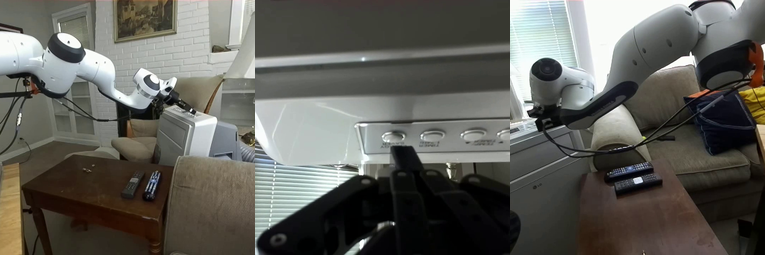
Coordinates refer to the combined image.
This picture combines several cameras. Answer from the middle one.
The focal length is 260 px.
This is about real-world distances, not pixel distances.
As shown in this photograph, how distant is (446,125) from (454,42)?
58mm

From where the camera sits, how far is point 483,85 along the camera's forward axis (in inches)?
5.61

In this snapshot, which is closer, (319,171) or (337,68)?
(337,68)

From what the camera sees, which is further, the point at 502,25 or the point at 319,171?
the point at 319,171

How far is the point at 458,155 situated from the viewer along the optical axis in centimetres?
20.7

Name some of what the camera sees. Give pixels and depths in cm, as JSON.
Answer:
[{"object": "panel", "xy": [452, 133], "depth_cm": 17.7}]

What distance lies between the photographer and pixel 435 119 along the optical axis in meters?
0.164

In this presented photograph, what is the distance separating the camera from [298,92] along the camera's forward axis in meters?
0.144

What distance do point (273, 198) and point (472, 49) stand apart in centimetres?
113.7

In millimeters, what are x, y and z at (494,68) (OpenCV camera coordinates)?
(58, -31, 142)

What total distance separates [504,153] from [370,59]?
13.6 cm

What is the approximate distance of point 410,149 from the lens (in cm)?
16.2

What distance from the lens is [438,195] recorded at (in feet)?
0.353

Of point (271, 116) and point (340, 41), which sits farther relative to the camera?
point (271, 116)

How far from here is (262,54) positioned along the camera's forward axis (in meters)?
0.126

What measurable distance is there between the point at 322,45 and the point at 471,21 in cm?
7.2

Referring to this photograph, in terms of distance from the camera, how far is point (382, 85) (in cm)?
14.3

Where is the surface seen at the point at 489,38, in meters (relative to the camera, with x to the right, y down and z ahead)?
(0.049, -0.041, 0.126)
